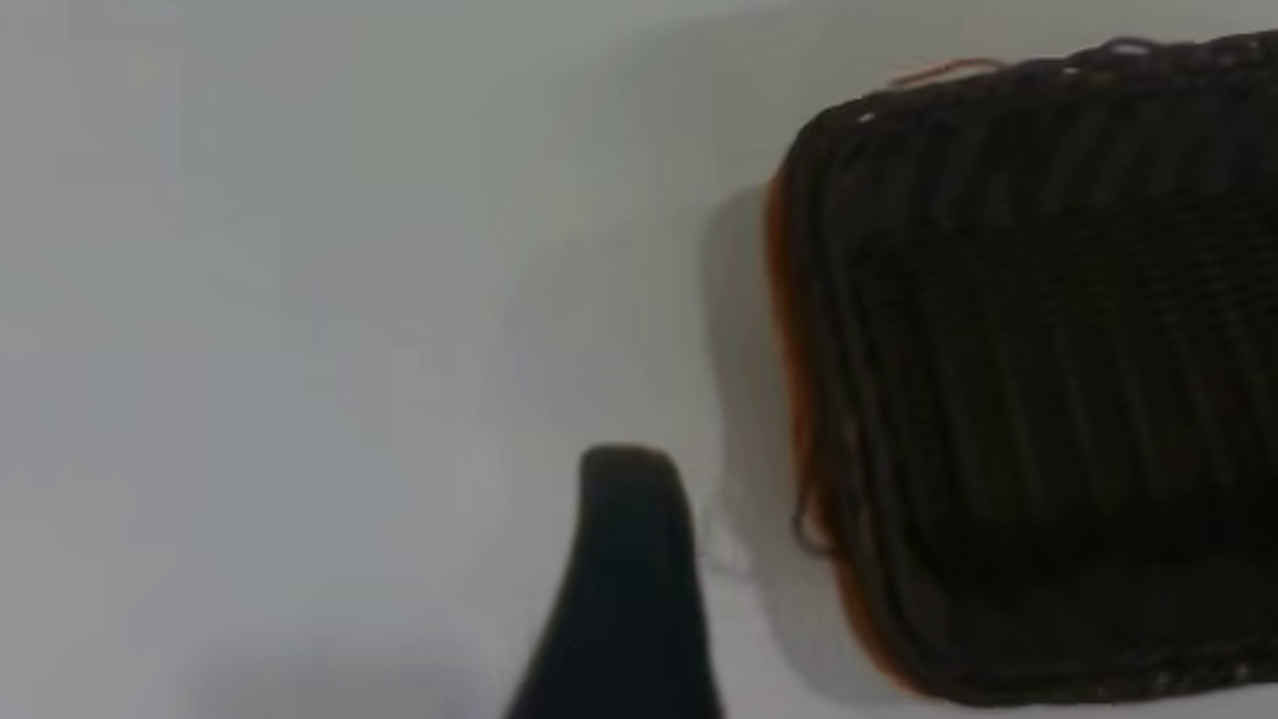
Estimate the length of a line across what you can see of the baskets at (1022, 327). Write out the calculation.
Real span ≈ 20.3 cm
Edges: (1022, 63), (1022, 704)
Apparent span = 704 − 63 = 641 px
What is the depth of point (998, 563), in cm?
55.7
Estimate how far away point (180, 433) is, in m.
0.622
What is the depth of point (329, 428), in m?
0.622
